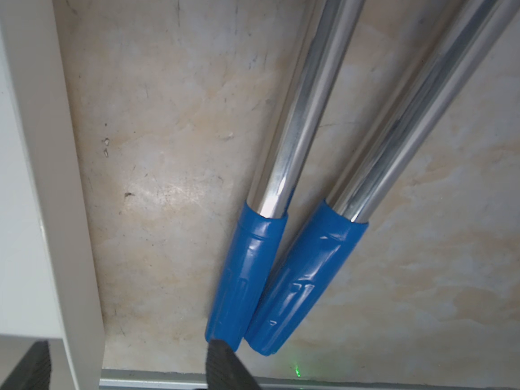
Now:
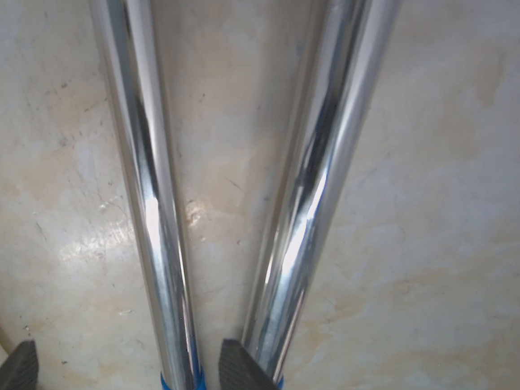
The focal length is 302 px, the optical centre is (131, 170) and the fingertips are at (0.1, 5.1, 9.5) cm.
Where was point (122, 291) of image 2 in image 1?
[231, 108]
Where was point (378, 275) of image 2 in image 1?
[481, 136]
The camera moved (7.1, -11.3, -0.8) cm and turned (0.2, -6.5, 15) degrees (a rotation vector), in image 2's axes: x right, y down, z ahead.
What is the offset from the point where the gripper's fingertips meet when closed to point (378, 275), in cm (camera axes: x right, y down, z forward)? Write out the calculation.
Same point in image 1: (481, 136)
Lens distortion: small
Without the rotation = (481, 136) rotated by (-0.2, 6.5, -15) degrees = (548, 24)
Shift in y = 24 - 275 = -251 px
Pixels from centre = 24 - 170 = -146 px
Depth = (focal length × move down - pixels from centre × move ahead) / shift = (302 × (-11.3) - (-146) × (-0.8)) / (-251) = (-3412.6 - 116.8) / (-251) = -3529.4 / (-251) = 14.1 cm
Right of the camera ≈ 11.6 cm
Down from the camera ≈ 4.6 cm
From the fingertips = (right, down, depth) - fingertips = (11.6, 4.6, 14.1) - (0.1, 5.1, 9.5) = (11.5, -0.5, 4.6) cm
Would the fingertips close on that exact spot? no
